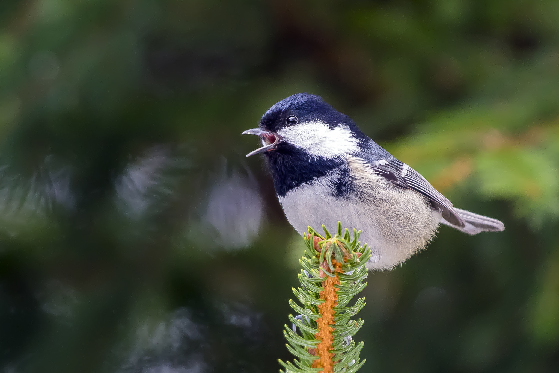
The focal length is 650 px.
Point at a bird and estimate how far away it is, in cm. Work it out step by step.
Location: (351, 182)
Endpoints: (260, 124), (501, 229)
Size in the image = √((501 − 260)² + (229 − 124)²) = 263 px
Actual size ≈ 9.0 cm
Distance from the camera = focal length × actual size ÷ size in the image = 650 × 9.0 ÷ 263 = 22.2 cm
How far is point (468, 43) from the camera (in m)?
0.298
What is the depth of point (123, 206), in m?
0.271
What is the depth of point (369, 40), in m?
0.295
